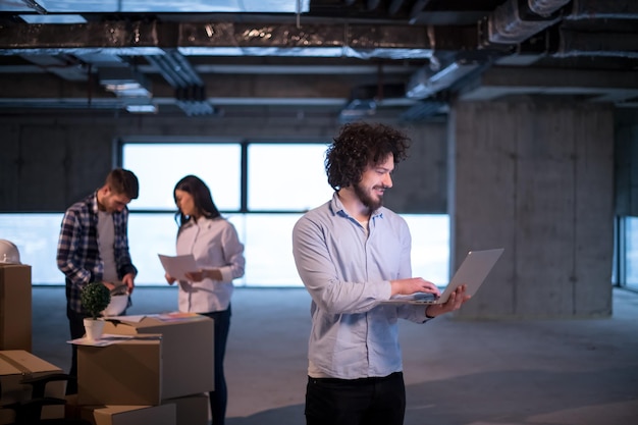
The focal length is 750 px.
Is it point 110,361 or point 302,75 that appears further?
point 302,75

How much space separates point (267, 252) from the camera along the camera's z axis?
12.5 meters

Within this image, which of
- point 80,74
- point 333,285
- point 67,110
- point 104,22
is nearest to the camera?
point 333,285

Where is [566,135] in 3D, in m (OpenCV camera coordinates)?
(2.86, -0.90, 8.71)

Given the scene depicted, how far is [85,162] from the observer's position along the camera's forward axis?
1209 cm

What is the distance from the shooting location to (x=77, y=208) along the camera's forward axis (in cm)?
389

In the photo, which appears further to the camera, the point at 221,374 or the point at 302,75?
the point at 302,75

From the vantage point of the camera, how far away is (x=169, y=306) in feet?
31.8

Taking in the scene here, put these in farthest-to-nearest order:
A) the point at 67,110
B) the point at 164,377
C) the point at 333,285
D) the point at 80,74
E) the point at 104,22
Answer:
the point at 67,110
the point at 80,74
the point at 104,22
the point at 164,377
the point at 333,285

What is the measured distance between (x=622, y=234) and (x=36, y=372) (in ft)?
35.8

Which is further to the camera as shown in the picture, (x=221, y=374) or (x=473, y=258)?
(x=221, y=374)

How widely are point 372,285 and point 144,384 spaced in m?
1.45

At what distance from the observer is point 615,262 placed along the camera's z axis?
12.3m

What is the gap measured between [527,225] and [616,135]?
14.1 feet

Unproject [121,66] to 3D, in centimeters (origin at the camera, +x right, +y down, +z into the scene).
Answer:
(-188, -139, 720)

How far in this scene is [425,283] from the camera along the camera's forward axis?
88.6 inches

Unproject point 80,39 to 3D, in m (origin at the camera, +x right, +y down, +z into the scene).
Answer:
(-1.64, -1.19, 5.16)

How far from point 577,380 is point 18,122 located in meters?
9.62

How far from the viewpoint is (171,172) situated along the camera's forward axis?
12.5 m

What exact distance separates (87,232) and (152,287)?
8.23 metres

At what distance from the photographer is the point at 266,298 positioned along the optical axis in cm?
1080

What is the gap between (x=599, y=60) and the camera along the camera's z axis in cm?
758

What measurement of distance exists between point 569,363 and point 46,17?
4.86m
